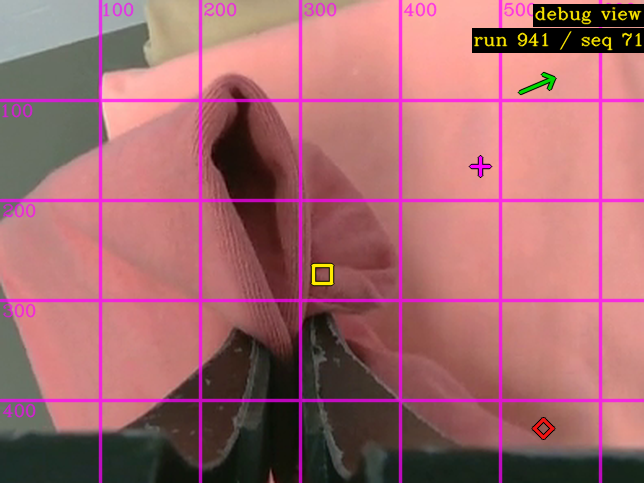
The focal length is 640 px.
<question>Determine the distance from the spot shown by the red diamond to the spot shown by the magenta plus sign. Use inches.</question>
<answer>approx. 3.9 inches</answer>
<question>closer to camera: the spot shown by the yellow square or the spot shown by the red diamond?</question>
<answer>the spot shown by the yellow square</answer>
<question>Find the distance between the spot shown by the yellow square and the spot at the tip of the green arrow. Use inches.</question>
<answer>approx. 6.0 inches</answer>
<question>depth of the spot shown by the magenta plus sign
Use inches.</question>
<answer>approx. 9.7 inches</answer>
